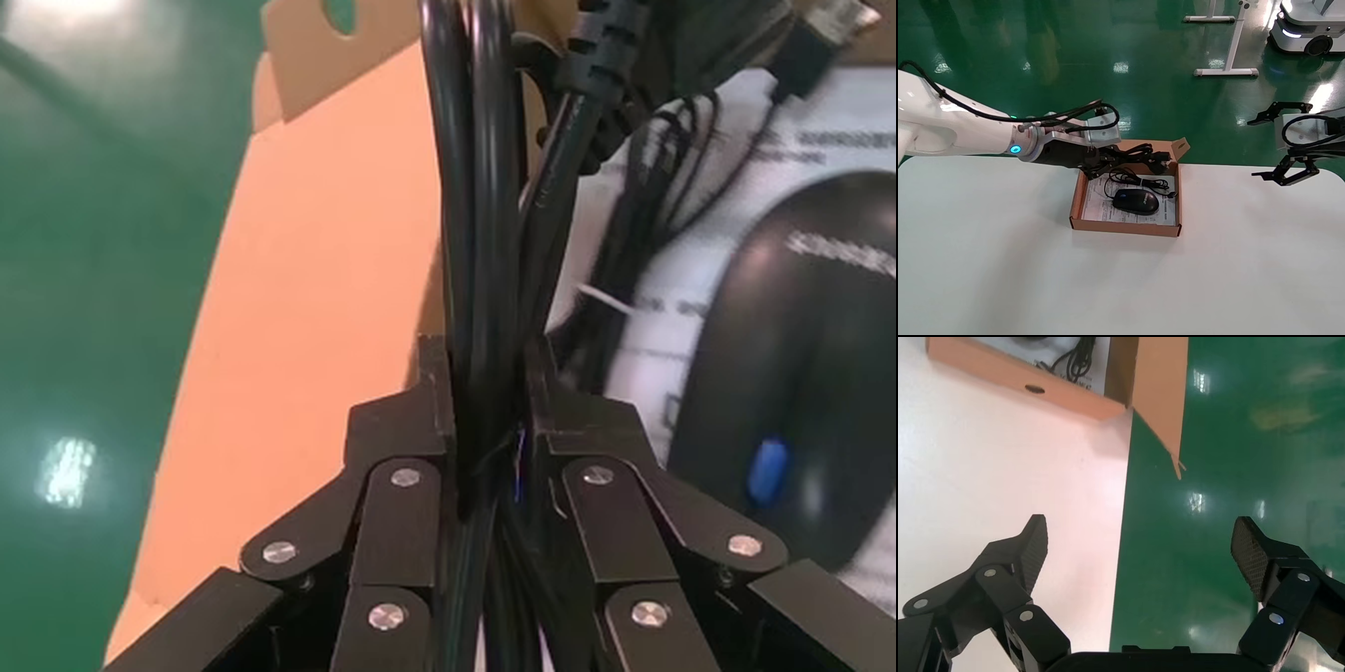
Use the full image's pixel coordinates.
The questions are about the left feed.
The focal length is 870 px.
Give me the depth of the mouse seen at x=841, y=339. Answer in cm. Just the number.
21.8
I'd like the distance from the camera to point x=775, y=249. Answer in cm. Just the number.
23.2
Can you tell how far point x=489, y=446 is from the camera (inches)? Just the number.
6.0
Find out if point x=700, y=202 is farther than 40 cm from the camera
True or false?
False
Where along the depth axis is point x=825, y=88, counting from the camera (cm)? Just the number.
25.5
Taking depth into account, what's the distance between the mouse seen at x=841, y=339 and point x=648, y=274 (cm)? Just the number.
6.4
